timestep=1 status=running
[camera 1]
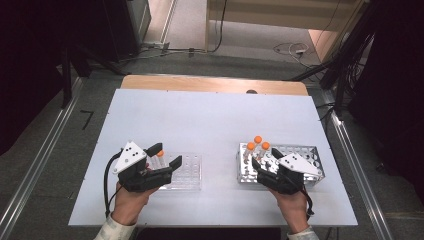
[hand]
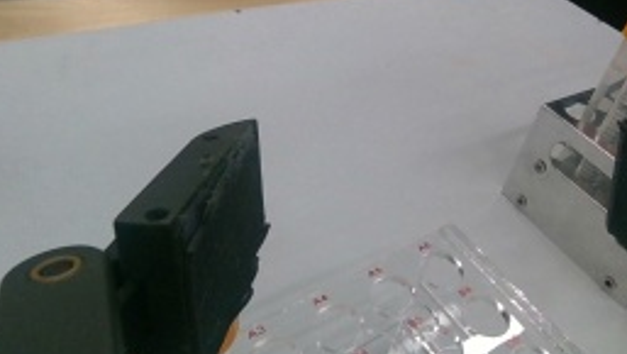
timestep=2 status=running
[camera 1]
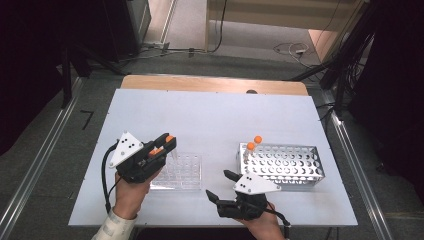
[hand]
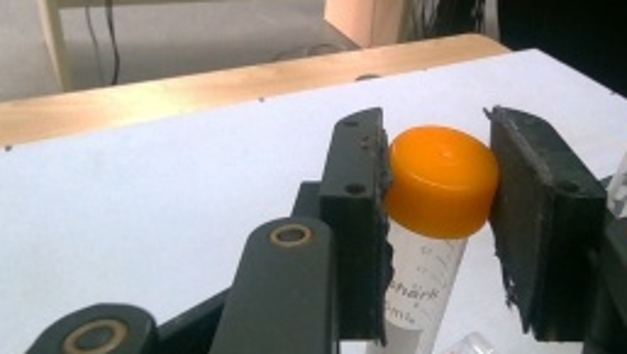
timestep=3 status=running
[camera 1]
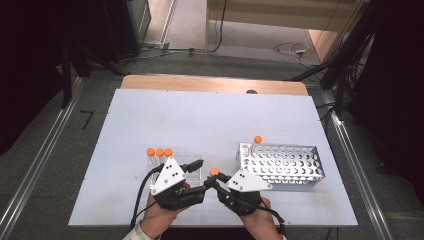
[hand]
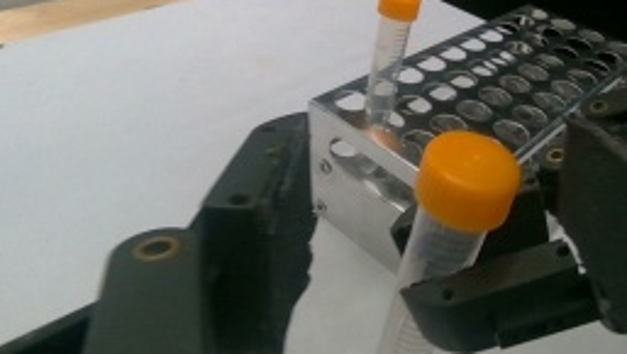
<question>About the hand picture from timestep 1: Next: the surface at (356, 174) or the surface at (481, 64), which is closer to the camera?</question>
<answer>the surface at (356, 174)</answer>
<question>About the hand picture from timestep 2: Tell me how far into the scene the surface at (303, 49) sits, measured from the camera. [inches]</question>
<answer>about 84.0 inches</answer>
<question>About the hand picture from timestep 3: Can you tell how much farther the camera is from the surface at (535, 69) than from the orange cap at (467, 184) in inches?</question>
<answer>about 8.5 inches</answer>
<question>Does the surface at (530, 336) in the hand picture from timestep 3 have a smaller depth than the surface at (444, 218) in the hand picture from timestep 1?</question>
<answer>yes</answer>
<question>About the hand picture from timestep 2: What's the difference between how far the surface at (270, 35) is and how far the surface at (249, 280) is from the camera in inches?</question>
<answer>about 84.9 inches</answer>
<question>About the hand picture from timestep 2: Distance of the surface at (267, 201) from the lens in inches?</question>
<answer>about 15.1 inches</answer>
